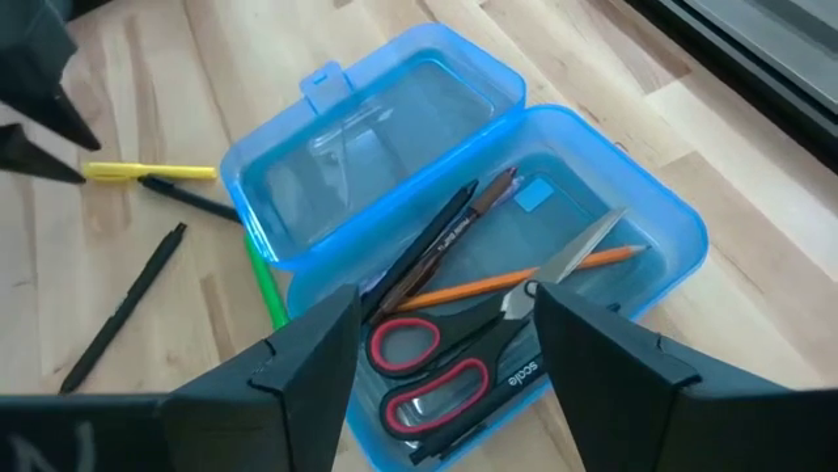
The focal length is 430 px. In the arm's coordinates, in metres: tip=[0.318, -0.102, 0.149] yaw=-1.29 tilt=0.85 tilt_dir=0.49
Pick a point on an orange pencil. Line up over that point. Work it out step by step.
Orange pencil: pixel (523, 275)
Where the gripper would land: (496, 385)
Gap right in the picture ~ 0.021 m
Gap up in the picture ~ 0.065 m
Picture right, in the arm's axes = (cos(yaw), sin(yaw)) = (cos(-1.29), sin(-1.29)) = (0.277, -0.961)
Picture up, in the arm's axes = (-sin(yaw), cos(yaw)) = (0.961, 0.277)
Move = gap right * picture right + gap up * picture up = 0.021 * (0.277, -0.961) + 0.065 * (0.961, 0.277) = (0.068, -0.002) m
Target = tip + move = (0.318, -0.102) + (0.068, -0.002) = (0.386, -0.104) m
Length of the move = sqrt(0.068**2 + (-0.002)**2) = 0.068 m
Lined up to begin with (within 0.02 m)? 0.068 >= 0.02, so no
